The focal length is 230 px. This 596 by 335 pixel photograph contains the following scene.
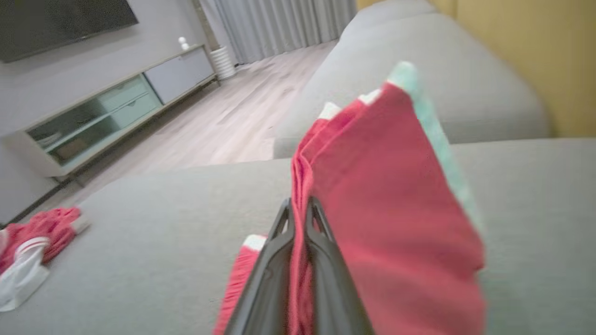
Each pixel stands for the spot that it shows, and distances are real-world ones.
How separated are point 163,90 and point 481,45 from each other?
7.865 feet

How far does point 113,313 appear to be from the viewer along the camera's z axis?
23.5 centimetres

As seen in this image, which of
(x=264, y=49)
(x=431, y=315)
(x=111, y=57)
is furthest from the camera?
(x=264, y=49)

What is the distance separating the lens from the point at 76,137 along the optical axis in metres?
1.759

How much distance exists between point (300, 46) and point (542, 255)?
3689 mm

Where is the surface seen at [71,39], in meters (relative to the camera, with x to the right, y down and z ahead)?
(-1.784, -1.157, 1.691)

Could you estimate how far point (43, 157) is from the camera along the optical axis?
1.429m

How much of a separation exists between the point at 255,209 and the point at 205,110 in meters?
2.231

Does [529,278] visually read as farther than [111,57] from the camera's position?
No

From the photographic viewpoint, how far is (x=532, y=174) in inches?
8.88

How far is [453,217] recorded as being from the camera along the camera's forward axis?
0.457 ft

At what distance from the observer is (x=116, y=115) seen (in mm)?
1797

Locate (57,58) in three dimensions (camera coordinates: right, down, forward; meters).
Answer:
(-1.887, -1.008, 1.690)

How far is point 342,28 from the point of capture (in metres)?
2.943

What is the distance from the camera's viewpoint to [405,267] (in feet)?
0.441

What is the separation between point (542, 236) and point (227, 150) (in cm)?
138.9

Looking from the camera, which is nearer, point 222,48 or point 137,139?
point 137,139

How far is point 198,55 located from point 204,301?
2964 mm

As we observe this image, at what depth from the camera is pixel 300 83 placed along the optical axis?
1.972 meters

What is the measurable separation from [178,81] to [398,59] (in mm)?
2333

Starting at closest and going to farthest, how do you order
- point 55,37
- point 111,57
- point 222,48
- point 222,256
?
point 222,256, point 55,37, point 111,57, point 222,48

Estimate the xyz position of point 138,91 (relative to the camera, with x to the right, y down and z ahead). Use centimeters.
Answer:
(-137.8, -81.7, 194.5)

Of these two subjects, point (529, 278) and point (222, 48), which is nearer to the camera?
point (529, 278)
